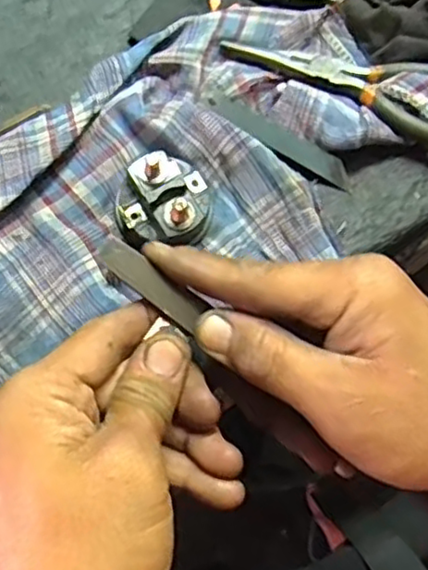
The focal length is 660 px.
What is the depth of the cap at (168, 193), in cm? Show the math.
Edge pixels: (162, 150), (162, 243)
True size ≈ 4.4 cm
Size in pixels = 243 − 150 = 93 px
Distance from the camera = focal length × true size ÷ size in pixels = 660 × 4.4 ÷ 93 = 31.2 cm
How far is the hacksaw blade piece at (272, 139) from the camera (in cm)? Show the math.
Edge pixels: (209, 101), (348, 180)
True size ≈ 8.3 cm
Size in pixels = √((348 − 209)² + (180 − 101)²) = 160 px
Distance from the camera = focal length × true size ÷ size in pixels = 660 × 8.3 ÷ 160 = 34.2 cm
